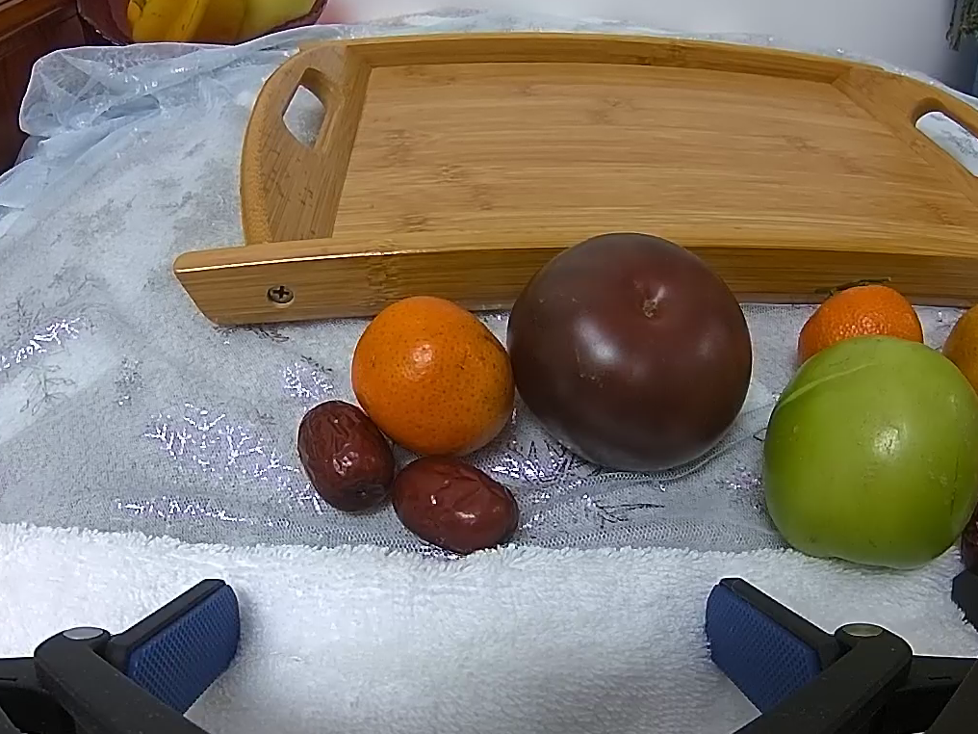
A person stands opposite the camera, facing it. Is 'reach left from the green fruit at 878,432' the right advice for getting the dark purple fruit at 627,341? no
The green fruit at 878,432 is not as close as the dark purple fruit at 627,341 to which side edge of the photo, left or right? left
